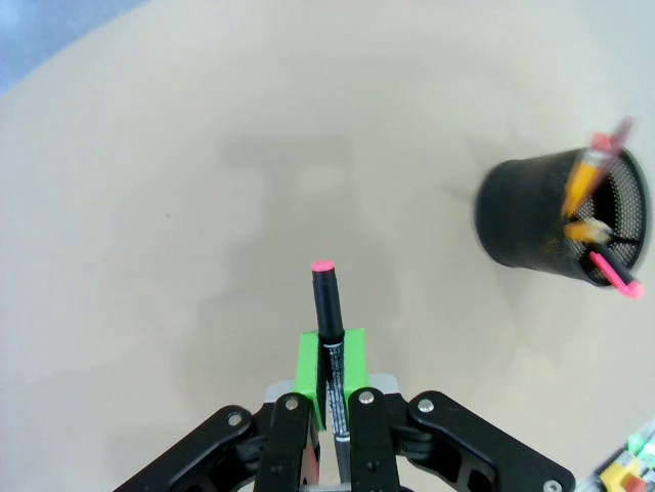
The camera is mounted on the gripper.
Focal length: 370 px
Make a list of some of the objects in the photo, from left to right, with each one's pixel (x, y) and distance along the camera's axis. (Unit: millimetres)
- black mesh pen holder: [519, 221]; 204 mm
- yellow pencil: [593, 231]; 157 mm
- pink highlighter: [615, 272]; 163 mm

